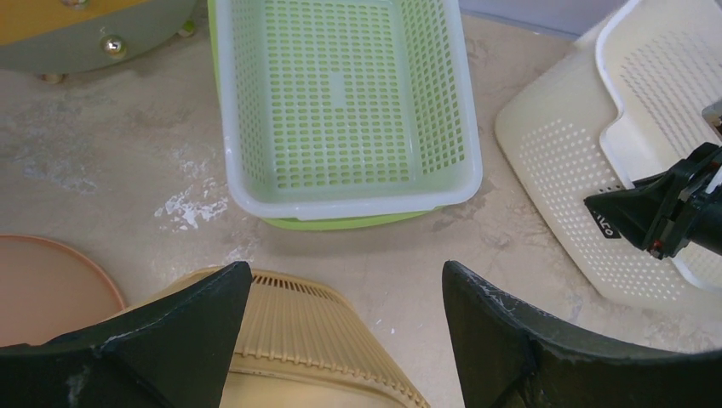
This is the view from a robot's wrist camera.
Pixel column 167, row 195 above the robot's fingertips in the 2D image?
Yes

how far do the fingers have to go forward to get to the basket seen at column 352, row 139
Approx. 30.9 centimeters

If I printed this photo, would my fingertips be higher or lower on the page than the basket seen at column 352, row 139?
Lower

